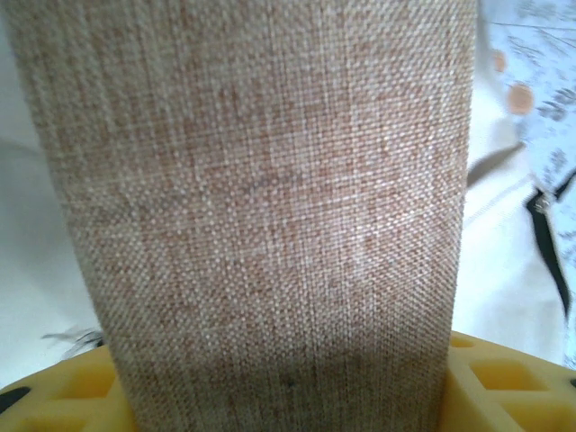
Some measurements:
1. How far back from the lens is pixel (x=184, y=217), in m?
Approximately 0.05m
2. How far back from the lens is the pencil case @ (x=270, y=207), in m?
Approximately 0.05m
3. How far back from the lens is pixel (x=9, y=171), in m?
Approximately 0.15m
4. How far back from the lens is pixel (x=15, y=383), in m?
Approximately 0.07m
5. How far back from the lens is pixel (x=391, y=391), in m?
Approximately 0.06m
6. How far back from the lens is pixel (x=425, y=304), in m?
Approximately 0.06m
